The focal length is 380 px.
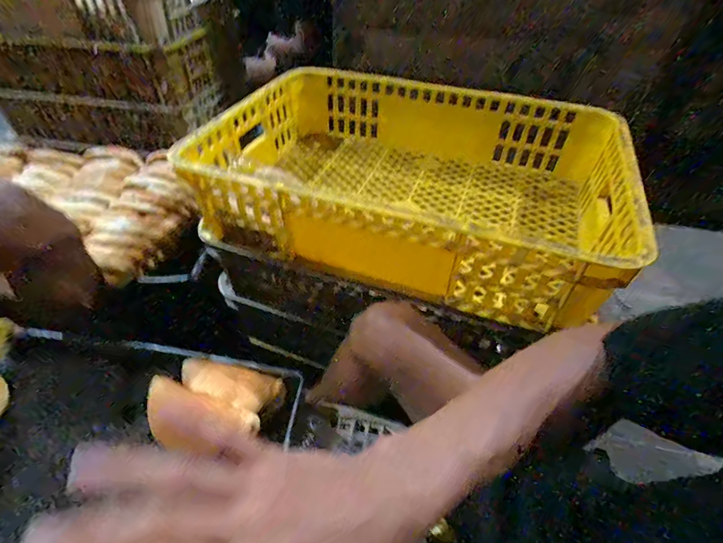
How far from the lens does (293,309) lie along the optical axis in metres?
0.654

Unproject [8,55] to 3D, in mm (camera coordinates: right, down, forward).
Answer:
(-901, -552, 980)

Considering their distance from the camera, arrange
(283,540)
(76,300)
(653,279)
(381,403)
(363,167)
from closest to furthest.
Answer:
1. (283,540)
2. (653,279)
3. (381,403)
4. (76,300)
5. (363,167)

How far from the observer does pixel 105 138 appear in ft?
3.681

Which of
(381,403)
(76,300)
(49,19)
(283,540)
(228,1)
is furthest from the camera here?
(228,1)

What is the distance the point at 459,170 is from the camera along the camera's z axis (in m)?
0.773

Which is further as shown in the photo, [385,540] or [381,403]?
[381,403]

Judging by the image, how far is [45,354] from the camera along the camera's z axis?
23.47 inches

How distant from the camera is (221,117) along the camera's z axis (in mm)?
635

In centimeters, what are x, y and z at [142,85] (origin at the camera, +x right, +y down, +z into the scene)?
(-56.0, -47.6, 98.2)

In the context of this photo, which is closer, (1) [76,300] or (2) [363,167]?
(1) [76,300]

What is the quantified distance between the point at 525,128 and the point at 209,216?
1.935ft

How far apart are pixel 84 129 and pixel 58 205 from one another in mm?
368

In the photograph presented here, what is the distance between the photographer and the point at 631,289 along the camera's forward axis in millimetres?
425

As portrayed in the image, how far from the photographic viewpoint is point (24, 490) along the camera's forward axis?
1.629 ft

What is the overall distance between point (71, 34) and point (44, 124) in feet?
1.033

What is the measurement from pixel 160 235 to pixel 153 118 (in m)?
0.448

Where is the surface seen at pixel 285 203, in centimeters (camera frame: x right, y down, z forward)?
(-10.0, -8.9, 50.6)

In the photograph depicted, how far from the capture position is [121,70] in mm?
972

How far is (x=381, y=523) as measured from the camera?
8.39 inches

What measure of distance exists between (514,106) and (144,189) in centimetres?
80.2

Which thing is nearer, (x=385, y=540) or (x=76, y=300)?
(x=385, y=540)

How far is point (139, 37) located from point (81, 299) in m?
0.657
